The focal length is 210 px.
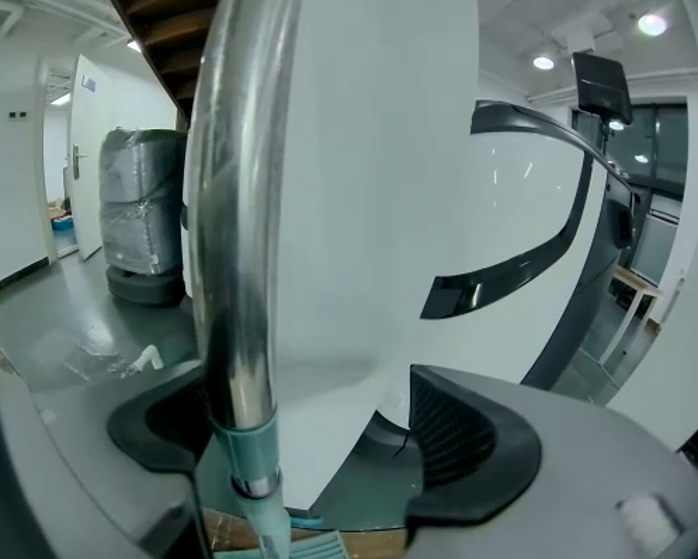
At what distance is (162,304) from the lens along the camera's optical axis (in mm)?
997

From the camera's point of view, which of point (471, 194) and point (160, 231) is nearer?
point (471, 194)

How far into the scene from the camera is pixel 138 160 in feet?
2.199

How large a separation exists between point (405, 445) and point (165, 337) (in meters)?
1.164

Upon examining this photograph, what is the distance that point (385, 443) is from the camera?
0.566m

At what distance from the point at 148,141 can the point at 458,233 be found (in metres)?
1.415

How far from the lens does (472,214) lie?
36.5cm

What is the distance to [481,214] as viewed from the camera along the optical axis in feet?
1.170

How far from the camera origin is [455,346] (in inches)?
17.35

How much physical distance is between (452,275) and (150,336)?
52.37 inches

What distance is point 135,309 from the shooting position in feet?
2.955

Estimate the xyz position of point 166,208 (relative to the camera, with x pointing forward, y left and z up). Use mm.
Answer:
(875, 1004, 385)

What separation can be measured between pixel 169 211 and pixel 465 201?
1.352 m

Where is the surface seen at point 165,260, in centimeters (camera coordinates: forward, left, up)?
(95.4, 106.1, 9.4)

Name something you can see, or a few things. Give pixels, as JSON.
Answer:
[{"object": "mop", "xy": [232, 232]}]

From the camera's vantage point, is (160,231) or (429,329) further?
(160,231)

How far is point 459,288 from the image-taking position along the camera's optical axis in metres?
0.406

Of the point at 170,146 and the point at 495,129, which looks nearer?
the point at 495,129
